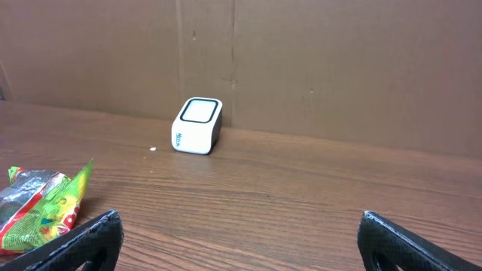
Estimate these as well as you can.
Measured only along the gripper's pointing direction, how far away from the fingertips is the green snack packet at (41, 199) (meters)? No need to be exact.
about 0.18 m
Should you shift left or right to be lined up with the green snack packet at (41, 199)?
left
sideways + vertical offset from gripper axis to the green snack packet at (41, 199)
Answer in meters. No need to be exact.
0.26 m left, then 0.13 m down
